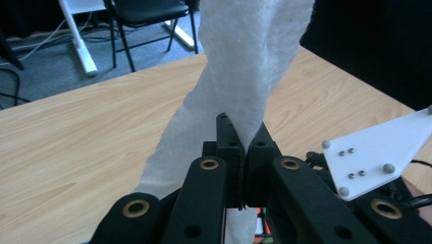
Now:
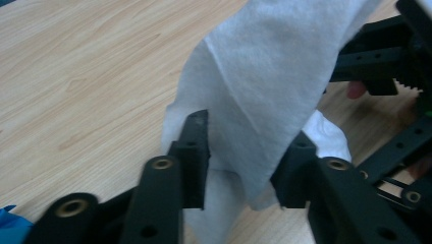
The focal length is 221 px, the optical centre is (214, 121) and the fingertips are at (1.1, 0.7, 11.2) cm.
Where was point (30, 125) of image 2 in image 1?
[96, 181]
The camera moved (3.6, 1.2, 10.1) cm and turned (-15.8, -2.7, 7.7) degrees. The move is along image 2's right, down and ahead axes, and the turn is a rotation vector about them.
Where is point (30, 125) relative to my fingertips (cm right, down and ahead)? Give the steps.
In image 1: (96, 181)
Lens distortion: small
With the camera's turn undone = (96, 181) rotated by (15.8, 2.7, -7.7) degrees = (118, 132)
Shift in x = 118 − 30 = 88 px
Pixels from centre = 118 − 214 = -96 px
Depth = (focal length × move right − pixels from centre × move ahead) ÷ shift = (221 × 3.6 − (-96) × 10.1) ÷ 88 = (795.6 − (-969.6)) ÷ 88 = 1765.2 ÷ 88 = 20.1 cm
Right of the camera ≈ -17.0 cm
Down from the camera ≈ 0.3 cm
From the fingertips = (right, down, depth) − fingertips = (-17.0, 0.3, 20.1) − (1.1, 0.7, 11.2) = (-18.1, -0.4, 8.9) cm
Between the fingers? no
